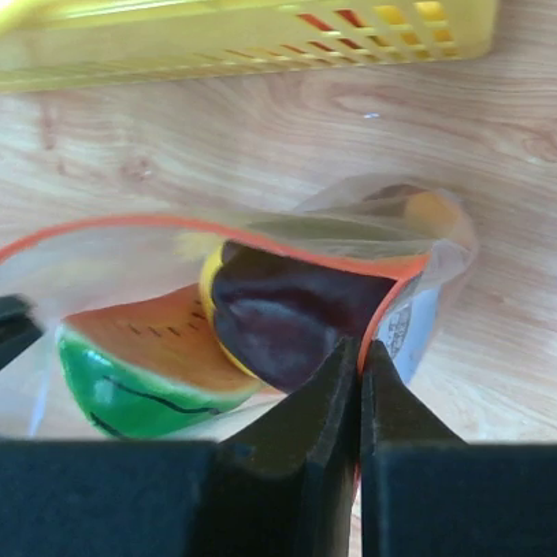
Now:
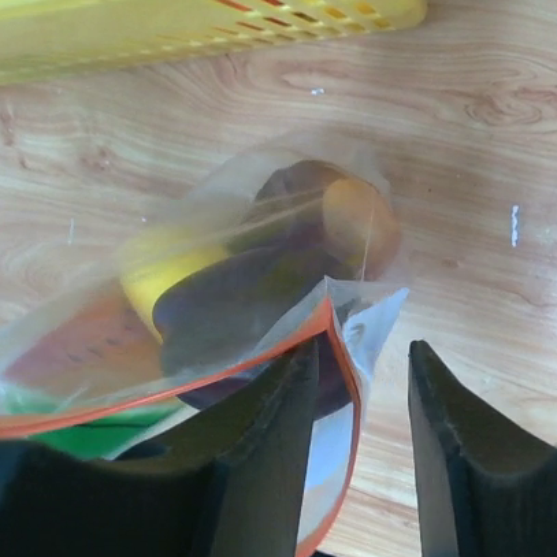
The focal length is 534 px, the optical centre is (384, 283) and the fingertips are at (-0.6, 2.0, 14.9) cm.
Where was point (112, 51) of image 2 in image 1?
[173, 62]
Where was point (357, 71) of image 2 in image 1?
[415, 99]
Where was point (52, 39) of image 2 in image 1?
[122, 47]
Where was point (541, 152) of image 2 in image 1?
out of view
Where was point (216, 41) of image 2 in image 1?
[280, 59]
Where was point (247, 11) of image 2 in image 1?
[327, 31]
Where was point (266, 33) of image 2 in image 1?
[332, 54]
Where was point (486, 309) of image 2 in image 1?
[530, 348]
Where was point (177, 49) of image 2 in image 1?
[237, 65]
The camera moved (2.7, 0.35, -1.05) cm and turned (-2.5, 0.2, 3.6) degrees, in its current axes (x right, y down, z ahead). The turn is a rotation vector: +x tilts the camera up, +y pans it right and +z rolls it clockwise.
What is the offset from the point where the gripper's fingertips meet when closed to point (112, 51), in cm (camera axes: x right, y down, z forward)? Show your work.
In image 1: (173, 62)
Lens distortion: small
With the camera's turn undone = (173, 62) rotated by (2.5, -0.2, -3.6) degrees = (152, 48)
Disparity in x = 152 - 112 = 40 px
Pixels from centre = 152 - 384 = -232 px
Depth = (focal length * move right - pixels from centre * move ahead) / disparity = (534 * 2.7 - (-232) * (-1.05)) / 40 = (1441.8 - 243.6) / 40 = 1198.2 / 40 = 30.0 cm
Right of the camera ≈ -15.5 cm
Down from the camera ≈ -13.2 cm
Offset = (right, down, depth) - fingertips = (-15.5, -13.2, 30.0) - (-0.6, 2.0, 14.9) = (-14.9, -15.2, 15.1) cm
Between the fingers? no
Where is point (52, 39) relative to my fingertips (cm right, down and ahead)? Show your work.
In image 1: (122, 47)
Lens distortion: small
With the camera's turn undone = (122, 47) rotated by (2.5, -0.2, -3.6) degrees = (99, 36)
Disparity in x = 99 - 52 = 47 px
Pixels from centre = 99 - 384 = -285 px
Depth = (focal length * move right - pixels from centre * move ahead) / disparity = (534 * 2.7 - (-285) * (-1.05)) / 47 = (1441.8 - 299.25) / 47 = 1142.55 / 47 = 24.3 cm
Right of the camera ≈ -15.3 cm
Down from the camera ≈ -11.3 cm
Offset = (right, down, depth) - fingertips = (-15.3, -11.3, 24.3) - (-0.6, 2.0, 14.9) = (-14.7, -13.3, 9.4) cm
Between the fingers? no
